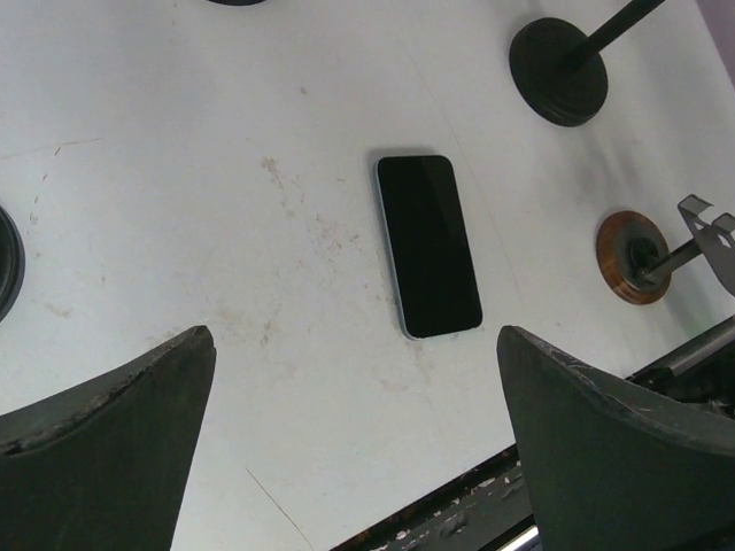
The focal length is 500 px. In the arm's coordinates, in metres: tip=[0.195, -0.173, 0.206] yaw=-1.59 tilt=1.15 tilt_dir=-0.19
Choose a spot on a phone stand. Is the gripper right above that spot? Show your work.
Phone stand: pixel (637, 263)
Going straight down, the gripper lands at: (249, 368)
Offset right in the picture ≈ 0.356 m
Offset up in the picture ≈ 0.103 m
Picture right, in the arm's axes = (cos(yaw), sin(yaw)) = (cos(-1.59), sin(-1.59)) = (-0.019, -1.000)
Picture up, in the arm's axes = (-sin(yaw), cos(yaw)) = (1.000, -0.019)
Move = offset right × picture right + offset up × picture up = 0.356 × (-0.019, -1.000) + 0.103 × (1.000, -0.019) = (0.096, -0.358) m
Goal = tip + move = (0.195, -0.173) + (0.096, -0.358) = (0.291, -0.531) m
Distance to move = √(0.096² + (-0.358)²) = 0.371 m
Lined up (within 0.02 m)? 0.371 ≥ 0.02, so no
